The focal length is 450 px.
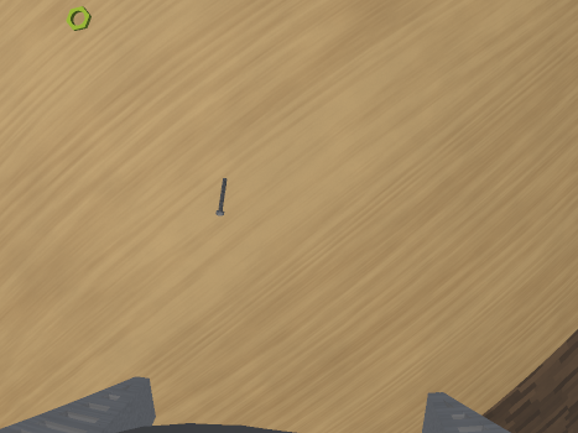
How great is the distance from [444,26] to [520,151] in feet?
0.384

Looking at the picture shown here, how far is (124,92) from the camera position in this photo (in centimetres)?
25.1

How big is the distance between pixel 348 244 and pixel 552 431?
2.000 m

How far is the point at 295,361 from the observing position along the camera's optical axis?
334 millimetres

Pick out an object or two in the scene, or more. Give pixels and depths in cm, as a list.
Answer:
- bolt (222, 198): 28.0 cm
- nut (72, 16): 22.7 cm

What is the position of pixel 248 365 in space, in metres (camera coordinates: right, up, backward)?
(-0.031, -0.111, -0.326)

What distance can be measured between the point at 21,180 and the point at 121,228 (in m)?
0.073

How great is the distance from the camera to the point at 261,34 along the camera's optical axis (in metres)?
0.257

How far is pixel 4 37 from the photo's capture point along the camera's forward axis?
0.736ft

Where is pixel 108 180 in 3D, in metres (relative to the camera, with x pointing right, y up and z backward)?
(-0.112, 0.022, -0.265)

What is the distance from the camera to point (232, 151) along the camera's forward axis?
0.276 m

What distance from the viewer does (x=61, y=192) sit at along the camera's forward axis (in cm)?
26.1

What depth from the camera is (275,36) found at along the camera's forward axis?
0.259 metres

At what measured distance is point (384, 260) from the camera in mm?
322
